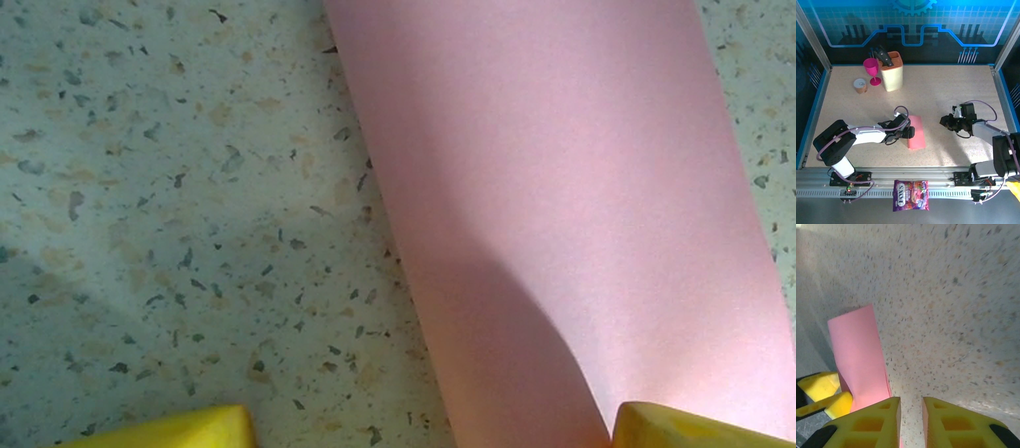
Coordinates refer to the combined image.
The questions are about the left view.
Query: Along the line the hand is pointing, how far ahead of the fingertips does the long pink rectangle at <555, 161> lie (cm)?
Result: 3.3 centimetres.
Query: how far is the long pink rectangle at <555, 161> off the gripper centerline, left or right (cm)?
Result: Right by 2.5 centimetres.
Query: Q: Based on the wrist camera image, which vertical direction must the end effector shift to point directly at the long pink rectangle at <555, 161>?
Result: Up.
